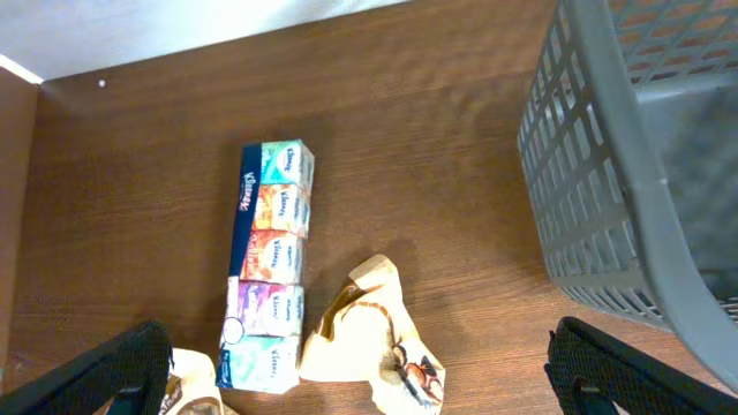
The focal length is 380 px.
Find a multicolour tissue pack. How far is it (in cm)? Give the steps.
Location: (262, 323)
Edges: (256, 390), (274, 142)
Apparent size = sqrt((274 - 256)**2 + (390 - 142)**2) = 249 px
Actual size ~ 26.3 cm
Distance from the camera = focal length * actual size / apparent size = 380 * 26.3 / 249 = 40.1 cm
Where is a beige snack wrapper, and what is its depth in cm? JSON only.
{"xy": [364, 346], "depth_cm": 38.2}
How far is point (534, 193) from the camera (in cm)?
38.6
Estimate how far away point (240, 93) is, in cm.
53.0
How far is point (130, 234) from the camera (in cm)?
49.5
